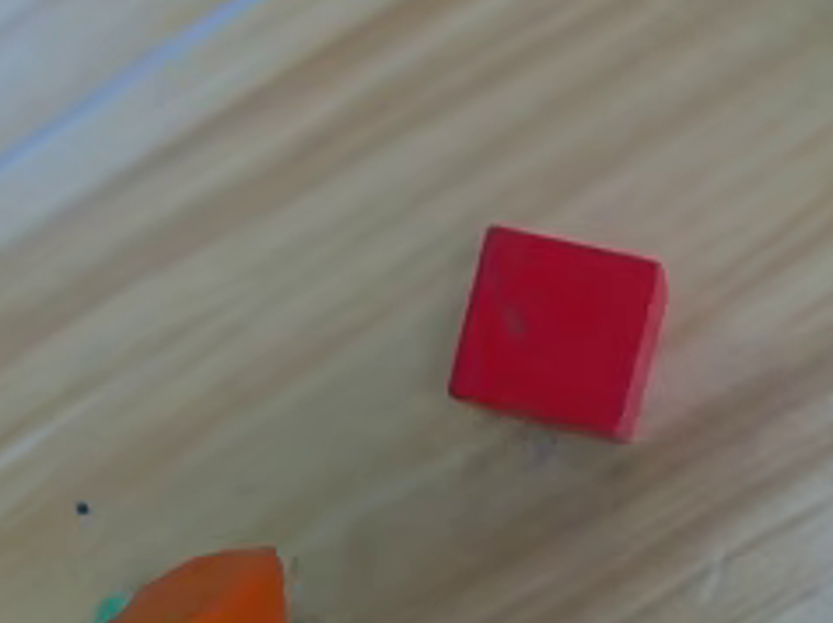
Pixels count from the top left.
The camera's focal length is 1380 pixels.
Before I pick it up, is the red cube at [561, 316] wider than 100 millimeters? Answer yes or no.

No.

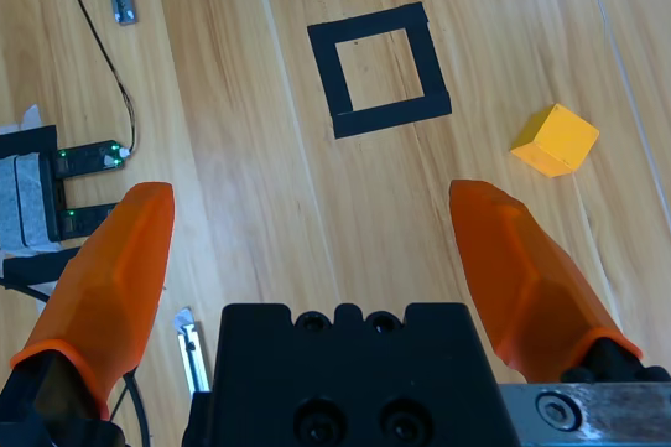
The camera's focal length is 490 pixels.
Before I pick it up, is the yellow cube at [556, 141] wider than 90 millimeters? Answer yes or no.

No.

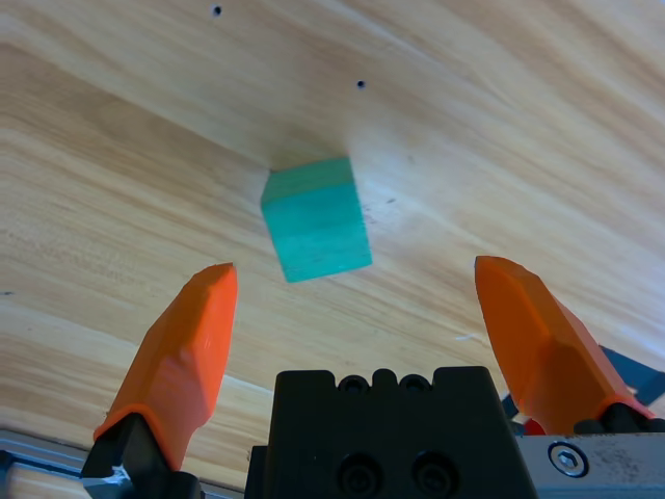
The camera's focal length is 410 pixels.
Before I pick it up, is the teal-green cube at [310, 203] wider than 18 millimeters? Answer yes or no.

Yes.

